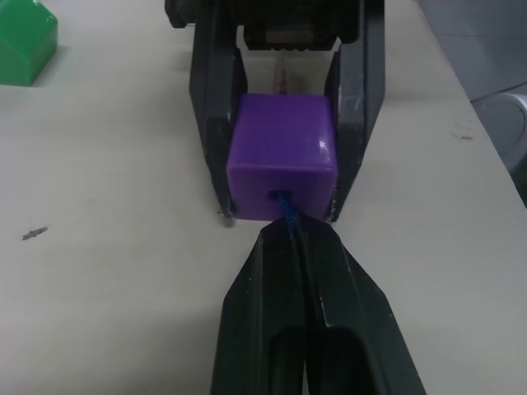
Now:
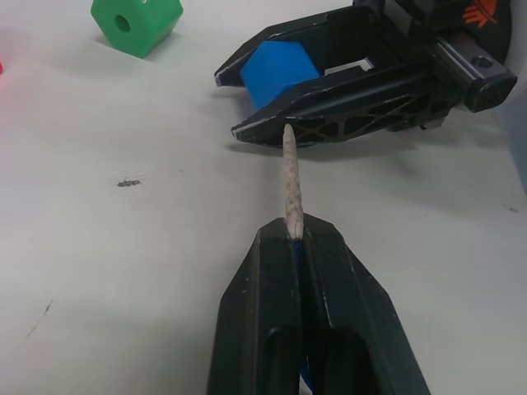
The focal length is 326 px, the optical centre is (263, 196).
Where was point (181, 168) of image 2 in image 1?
[91, 198]
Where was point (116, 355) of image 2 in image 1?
out of view
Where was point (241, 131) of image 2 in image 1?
moved
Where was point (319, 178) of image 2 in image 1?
hidden
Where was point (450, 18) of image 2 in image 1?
out of view
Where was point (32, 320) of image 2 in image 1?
out of view
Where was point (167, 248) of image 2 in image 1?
[88, 294]
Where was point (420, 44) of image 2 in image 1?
out of view
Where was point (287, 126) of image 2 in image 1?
moved
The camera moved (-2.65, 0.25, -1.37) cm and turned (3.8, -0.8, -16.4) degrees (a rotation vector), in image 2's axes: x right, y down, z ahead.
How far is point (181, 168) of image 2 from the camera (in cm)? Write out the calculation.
In image 1: (91, 198)
Lens distortion: small
Without the rotation = (91, 198) rotated by (-3.8, 0.8, 16.4) degrees = (100, 172)
Shift in x = 100 - 181 = -81 px
Pixels from centre = 100 - 263 = -163 px
Depth = (focal length * move right - pixels from centre * move ahead) / shift = (326 * (-2.65) - (-163) * (-1.37)) / (-81) = (-863.9 - 223.31) / (-81) = -1087.21 / (-81) = 13.4 cm
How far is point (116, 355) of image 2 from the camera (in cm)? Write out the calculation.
In image 1: out of view, so can't triangulate
Depth: about 9.1 cm
